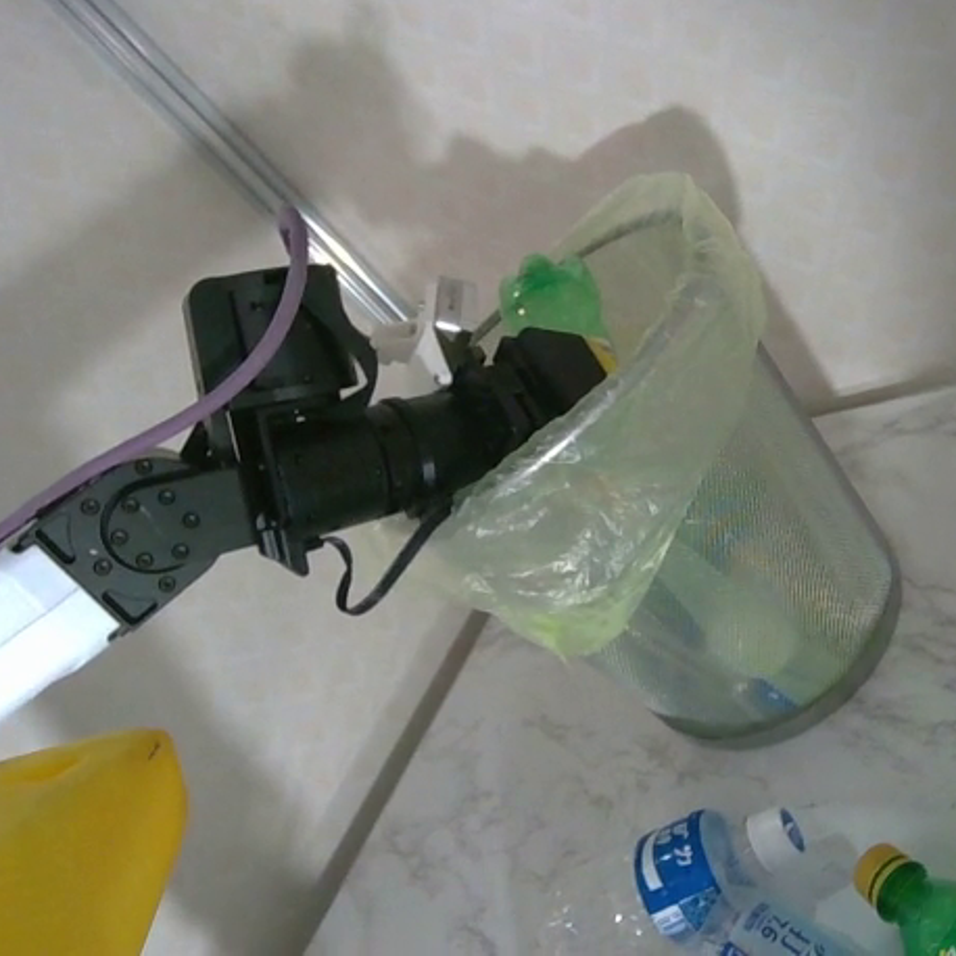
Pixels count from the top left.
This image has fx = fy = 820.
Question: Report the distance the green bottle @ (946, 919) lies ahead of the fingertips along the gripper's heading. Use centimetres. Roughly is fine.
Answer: 17

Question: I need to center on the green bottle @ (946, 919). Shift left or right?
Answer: right

